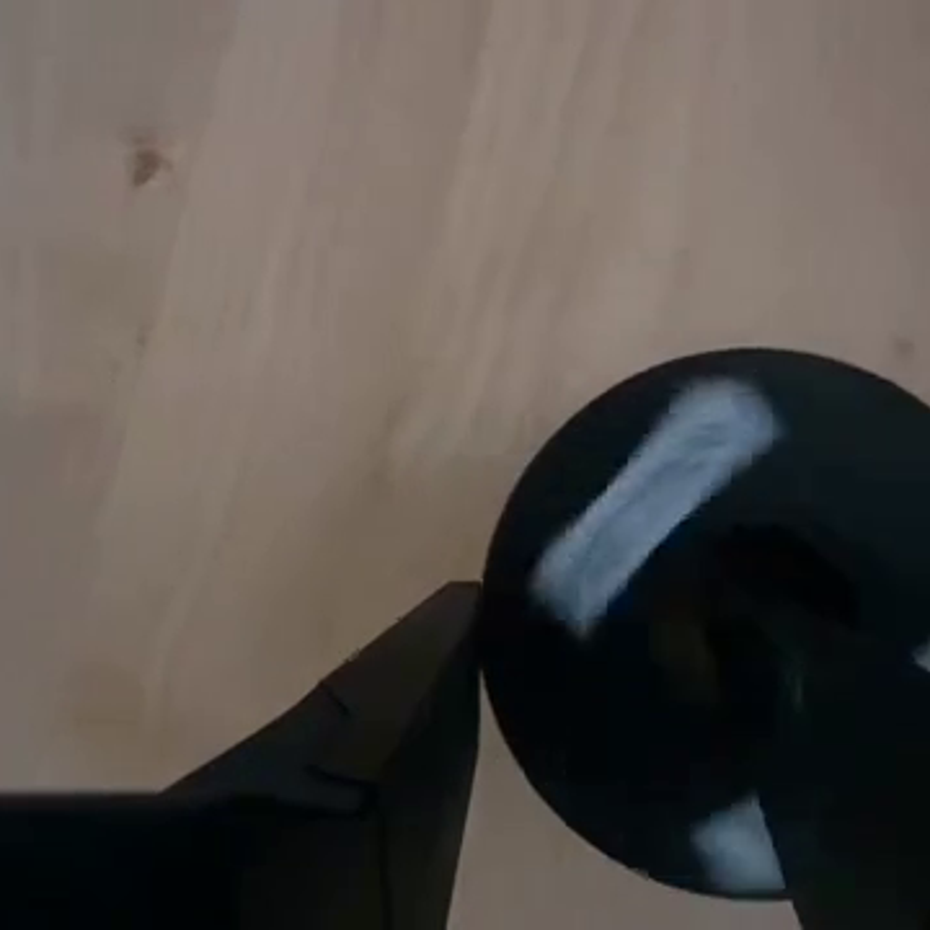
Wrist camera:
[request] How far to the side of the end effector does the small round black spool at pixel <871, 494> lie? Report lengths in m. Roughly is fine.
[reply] right: 0.03
